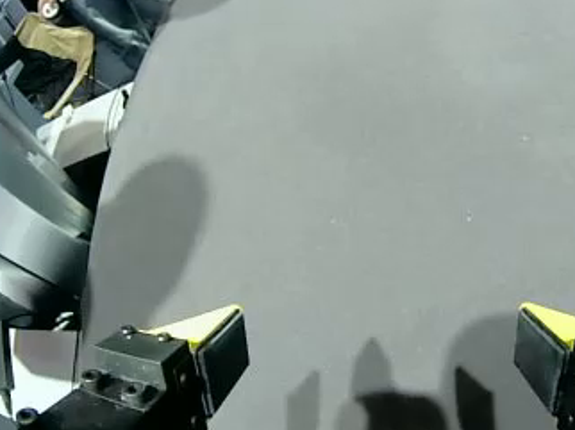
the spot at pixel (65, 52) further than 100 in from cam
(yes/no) No
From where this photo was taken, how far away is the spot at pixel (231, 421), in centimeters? It's 23.7 cm away.
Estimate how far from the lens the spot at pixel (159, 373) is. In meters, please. Maybe 0.076 m.
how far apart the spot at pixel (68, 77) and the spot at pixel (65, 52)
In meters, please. Approximately 0.138 m.
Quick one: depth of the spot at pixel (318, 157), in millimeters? I'd say 309 mm.
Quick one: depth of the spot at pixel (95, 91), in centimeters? Looks like 173.4 cm.
